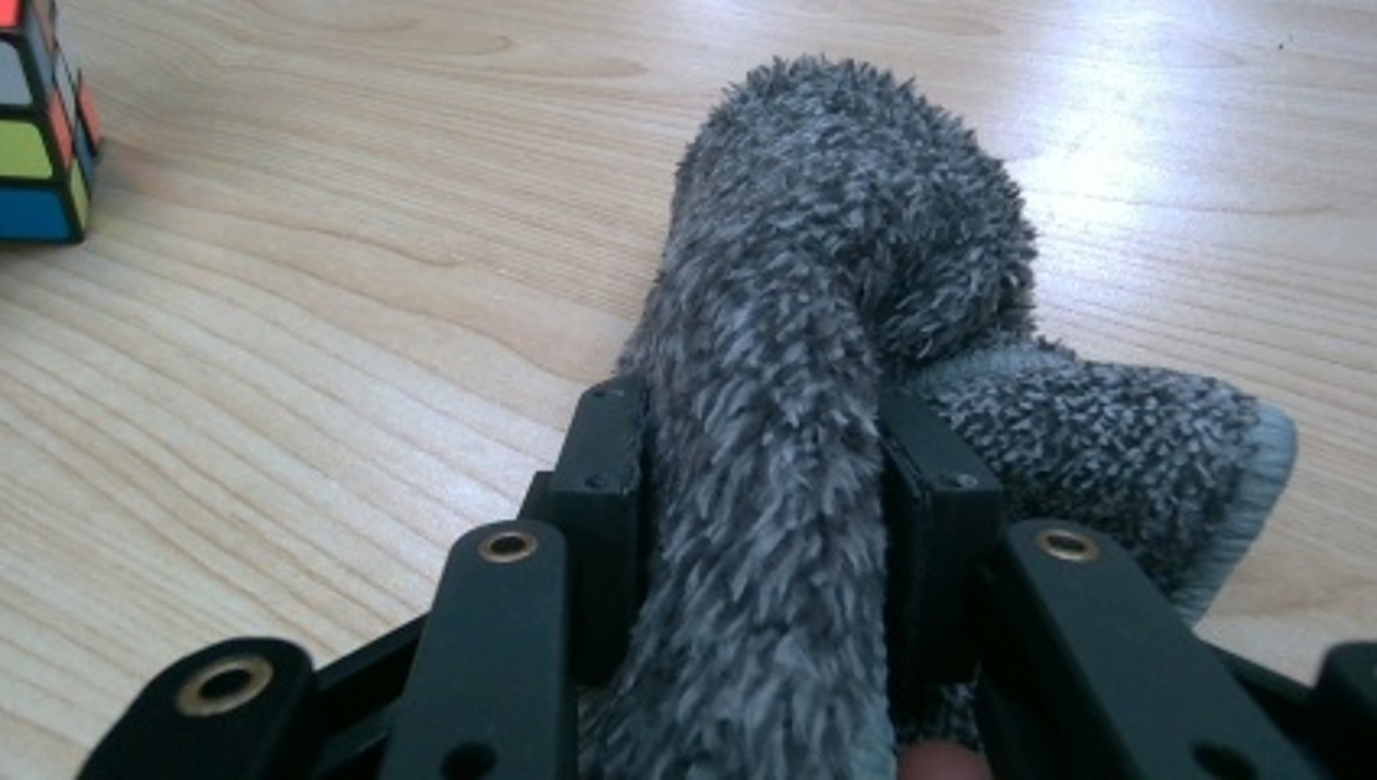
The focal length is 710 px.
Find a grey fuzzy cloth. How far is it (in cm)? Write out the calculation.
Position in the image: (846, 326)
Edges: (649, 411), (1285, 480)
Apparent size = sqrt((1285 - 649)**2 + (480 - 411)**2) = 640 px
Actual size ~ 8.0 cm
Distance from the camera = focal length * actual size / apparent size = 710 * 8.0 / 640 = 8.9 cm
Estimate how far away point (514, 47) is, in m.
0.233
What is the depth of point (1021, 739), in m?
0.063
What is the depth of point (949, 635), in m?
0.075
